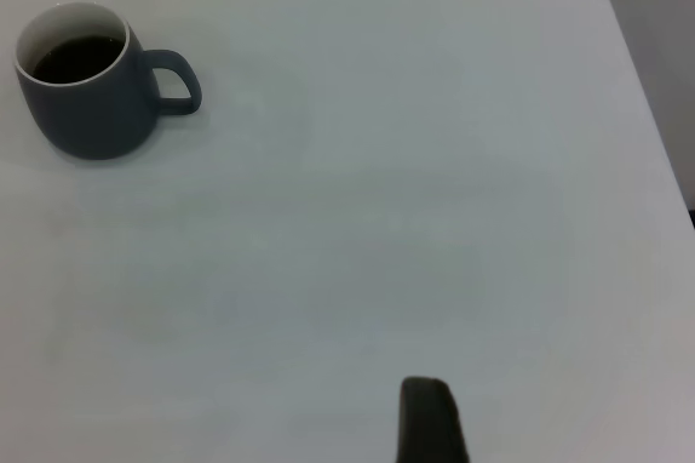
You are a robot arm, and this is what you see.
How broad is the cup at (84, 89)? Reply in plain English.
A gripper closing on the cup at (84, 89) needs an opening of about 9.4 cm.
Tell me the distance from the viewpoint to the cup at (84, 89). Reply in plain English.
The camera sees the cup at (84, 89) at a depth of 50.9 cm.
